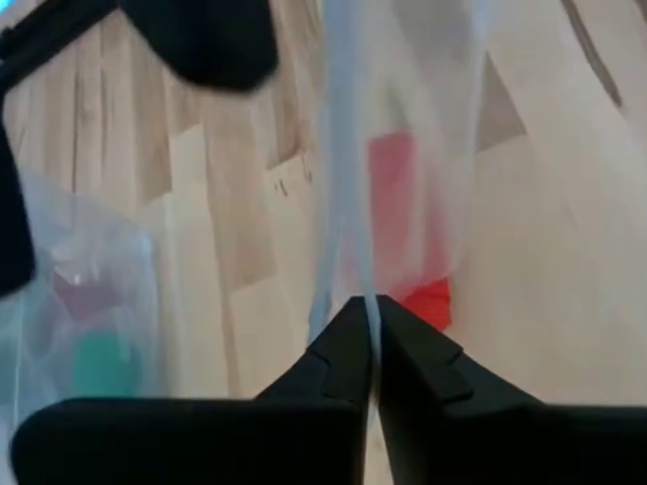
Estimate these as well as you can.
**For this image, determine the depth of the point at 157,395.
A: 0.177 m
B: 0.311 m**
B

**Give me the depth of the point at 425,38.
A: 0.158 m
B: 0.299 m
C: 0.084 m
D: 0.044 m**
B

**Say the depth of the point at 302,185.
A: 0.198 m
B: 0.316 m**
B

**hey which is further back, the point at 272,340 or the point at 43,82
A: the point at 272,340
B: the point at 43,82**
B

